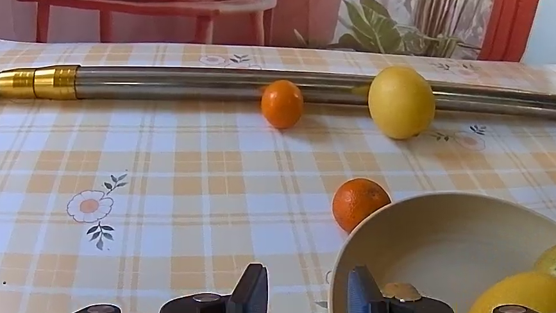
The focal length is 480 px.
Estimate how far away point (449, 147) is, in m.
0.407
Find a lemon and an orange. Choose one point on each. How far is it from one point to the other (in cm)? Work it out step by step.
Lemon: pixel (401, 101), depth ~ 37.6 cm
Orange: pixel (283, 101), depth ~ 37.8 cm
Gap in the image plane ~ 9.4 cm
Depth gap = 37.8 - 37.6 = 0.2 cm
Total distance = sqrt(gap in the image plane**2 + depth gap**2) = sqrt(9.4**2 + 0.2**2) = 9.4 cm
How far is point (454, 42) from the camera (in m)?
0.853
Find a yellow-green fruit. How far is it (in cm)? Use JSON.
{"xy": [546, 294], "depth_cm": 19.9}
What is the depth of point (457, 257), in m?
0.290
